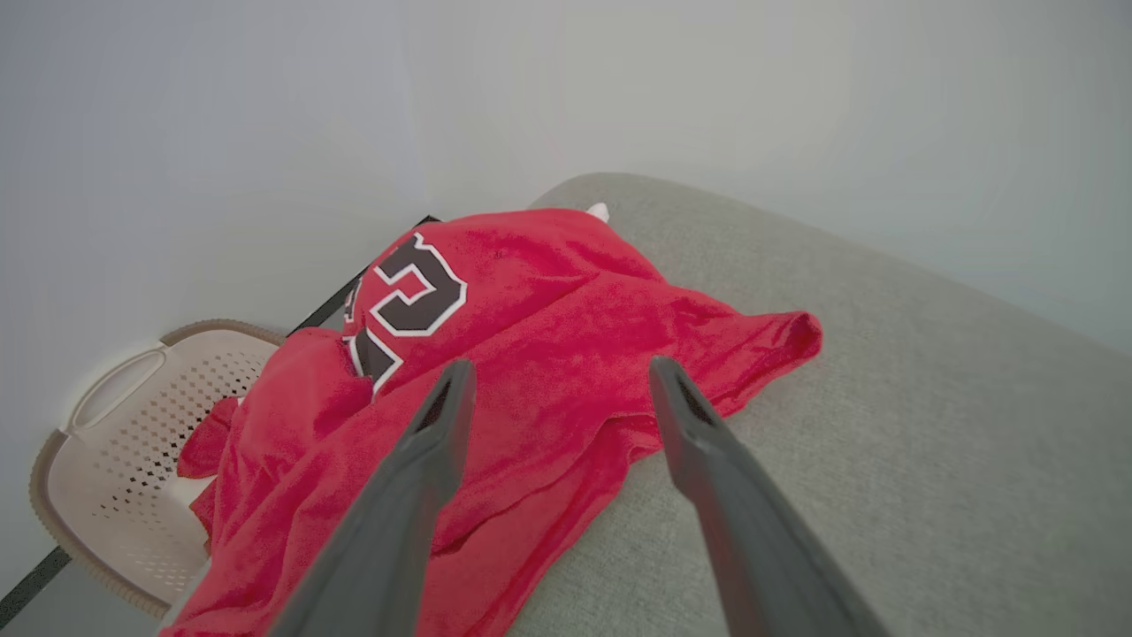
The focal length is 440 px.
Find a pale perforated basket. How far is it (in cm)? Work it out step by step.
Position in the image: (115, 434)
Endpoints: (96, 576), (184, 327)
Size in the image = sqrt((184 - 96)**2 + (576 - 327)**2) = 264 px
Real size ~ 25.0 cm
Depth = focal length * real size / size in the image = 440 * 25.0 / 264 = 41.7 cm
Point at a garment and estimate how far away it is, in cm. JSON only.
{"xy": [548, 310], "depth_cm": 21.4}
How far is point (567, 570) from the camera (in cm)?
17.4
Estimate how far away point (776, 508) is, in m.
0.064
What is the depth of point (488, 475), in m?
0.179
